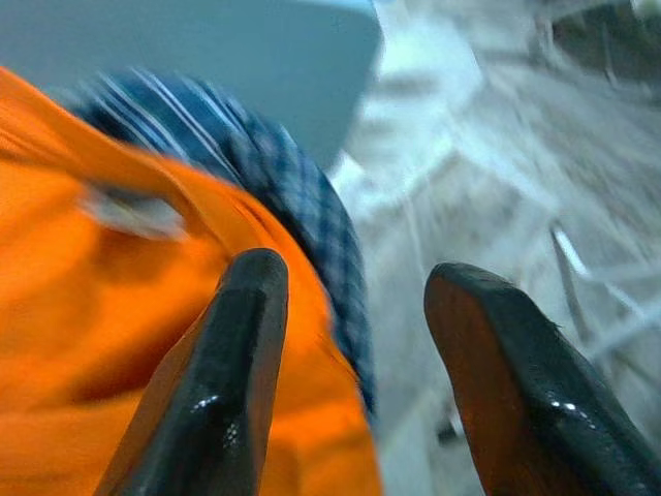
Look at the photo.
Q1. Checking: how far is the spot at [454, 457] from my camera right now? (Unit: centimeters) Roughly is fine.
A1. 75 cm

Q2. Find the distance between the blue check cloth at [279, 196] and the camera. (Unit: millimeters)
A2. 189 mm

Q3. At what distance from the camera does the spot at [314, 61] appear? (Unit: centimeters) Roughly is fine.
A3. 29 cm

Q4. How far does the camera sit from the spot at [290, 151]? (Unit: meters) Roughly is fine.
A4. 0.20 m

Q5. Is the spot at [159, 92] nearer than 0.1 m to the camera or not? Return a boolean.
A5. False

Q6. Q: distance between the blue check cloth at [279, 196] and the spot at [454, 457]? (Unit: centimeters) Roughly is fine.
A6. 72 cm

